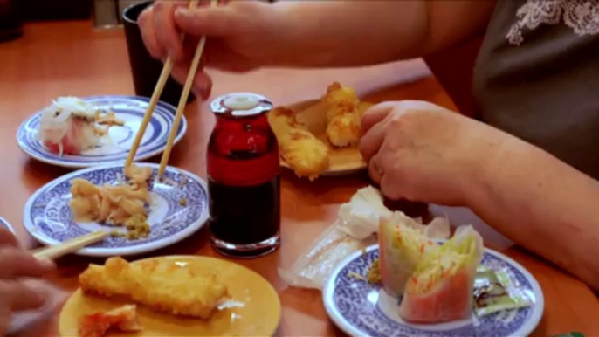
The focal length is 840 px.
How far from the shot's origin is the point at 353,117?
44.3 inches

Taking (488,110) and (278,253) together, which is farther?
(488,110)

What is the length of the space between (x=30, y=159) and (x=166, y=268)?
414 mm

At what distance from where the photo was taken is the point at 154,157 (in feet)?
3.68

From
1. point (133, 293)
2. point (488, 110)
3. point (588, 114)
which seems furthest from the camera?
point (488, 110)

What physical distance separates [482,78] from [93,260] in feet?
2.20

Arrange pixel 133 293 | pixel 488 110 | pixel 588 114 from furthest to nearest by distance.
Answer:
pixel 488 110
pixel 588 114
pixel 133 293

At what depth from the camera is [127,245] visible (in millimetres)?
874

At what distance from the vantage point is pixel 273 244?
0.91m

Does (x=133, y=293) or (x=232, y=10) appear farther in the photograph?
(x=232, y=10)

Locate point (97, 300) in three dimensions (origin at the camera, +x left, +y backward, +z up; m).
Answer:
(0.19, -0.78, -0.12)

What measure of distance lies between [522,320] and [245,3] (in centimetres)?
61

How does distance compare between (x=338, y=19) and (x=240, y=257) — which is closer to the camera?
(x=240, y=257)

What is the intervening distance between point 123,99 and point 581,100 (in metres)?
0.65

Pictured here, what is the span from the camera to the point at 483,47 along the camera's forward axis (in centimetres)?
128

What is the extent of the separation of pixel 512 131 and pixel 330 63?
0.32 m

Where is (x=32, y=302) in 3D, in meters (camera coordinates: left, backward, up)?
(0.24, -0.77, -0.12)

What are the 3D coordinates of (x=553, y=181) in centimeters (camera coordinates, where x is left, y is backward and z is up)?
(-27, -88, -1)

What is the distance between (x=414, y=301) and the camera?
76 centimetres

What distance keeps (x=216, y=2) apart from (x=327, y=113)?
0.70 ft

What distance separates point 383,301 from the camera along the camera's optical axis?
0.79 metres

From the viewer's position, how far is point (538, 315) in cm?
76

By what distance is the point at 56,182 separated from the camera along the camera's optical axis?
1.01 metres
